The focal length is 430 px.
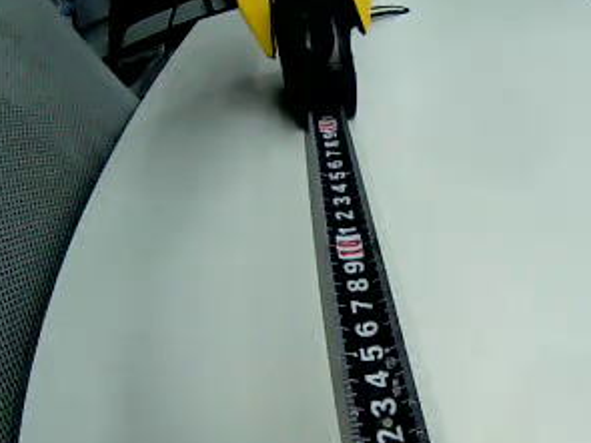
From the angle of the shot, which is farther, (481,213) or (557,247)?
(481,213)

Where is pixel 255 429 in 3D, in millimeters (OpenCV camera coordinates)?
(-17, 73, 138)

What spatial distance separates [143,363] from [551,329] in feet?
0.556

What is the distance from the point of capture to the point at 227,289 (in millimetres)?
188

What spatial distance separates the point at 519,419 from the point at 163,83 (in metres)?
0.417

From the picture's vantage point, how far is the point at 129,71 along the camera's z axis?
145.4cm

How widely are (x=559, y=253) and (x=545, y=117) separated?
119 millimetres

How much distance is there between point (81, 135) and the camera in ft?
1.048

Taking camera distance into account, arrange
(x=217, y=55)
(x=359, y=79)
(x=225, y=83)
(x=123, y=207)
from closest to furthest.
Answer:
(x=123, y=207)
(x=359, y=79)
(x=225, y=83)
(x=217, y=55)

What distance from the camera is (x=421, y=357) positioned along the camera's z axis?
0.467 ft

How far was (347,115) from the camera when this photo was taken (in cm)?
25.6

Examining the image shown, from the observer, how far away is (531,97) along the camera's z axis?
25.2 cm

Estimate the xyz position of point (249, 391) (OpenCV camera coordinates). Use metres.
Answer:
(-0.019, 0.062, 0.150)

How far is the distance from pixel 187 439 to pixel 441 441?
0.093 meters

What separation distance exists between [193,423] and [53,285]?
0.173m

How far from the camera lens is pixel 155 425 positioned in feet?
0.486

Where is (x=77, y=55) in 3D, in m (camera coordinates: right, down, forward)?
(-0.206, -0.153, 0.332)

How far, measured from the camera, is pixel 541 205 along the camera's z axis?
0.592 feet

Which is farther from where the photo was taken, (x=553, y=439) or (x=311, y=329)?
(x=311, y=329)

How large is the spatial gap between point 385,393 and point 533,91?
0.794 feet

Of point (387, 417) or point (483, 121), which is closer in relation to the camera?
point (387, 417)

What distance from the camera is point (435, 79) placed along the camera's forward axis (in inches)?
11.34

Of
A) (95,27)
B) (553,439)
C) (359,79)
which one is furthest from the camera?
(95,27)
